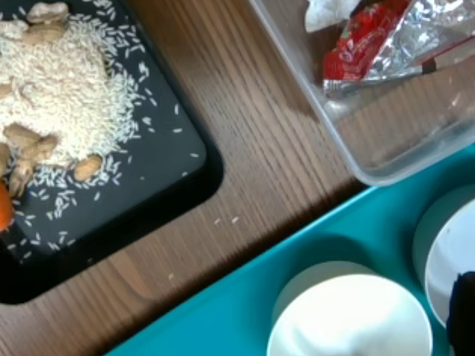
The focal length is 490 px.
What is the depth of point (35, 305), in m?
0.373
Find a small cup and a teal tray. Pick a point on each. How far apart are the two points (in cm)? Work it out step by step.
Small cup: at (349, 341), depth ~ 38.7 cm
Teal tray: at (198, 349), depth ~ 38.7 cm
Gap across the image ~ 12.0 cm
Depth gap = 38.7 - 38.7 = 0.0 cm
Total distance = sqrt(gap across the image**2 + depth gap**2) = sqrt(12.0**2 + 0.0**2) = 12.0 cm
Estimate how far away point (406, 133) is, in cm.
36.8
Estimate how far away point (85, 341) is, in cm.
38.2
